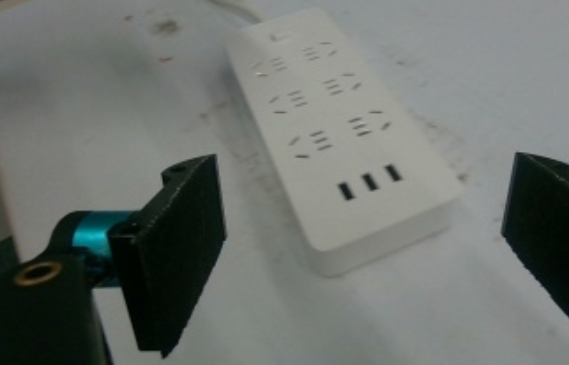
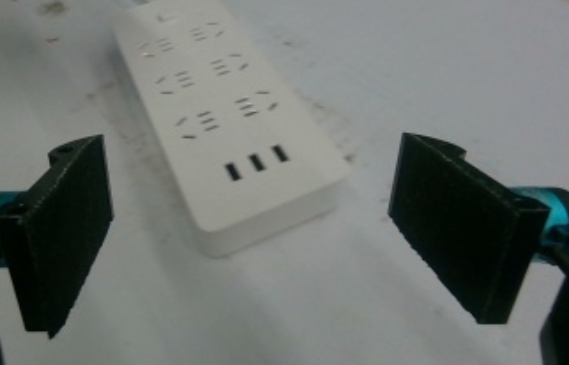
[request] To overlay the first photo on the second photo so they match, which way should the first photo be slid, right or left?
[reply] left
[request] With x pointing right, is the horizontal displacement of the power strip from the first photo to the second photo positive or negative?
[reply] negative
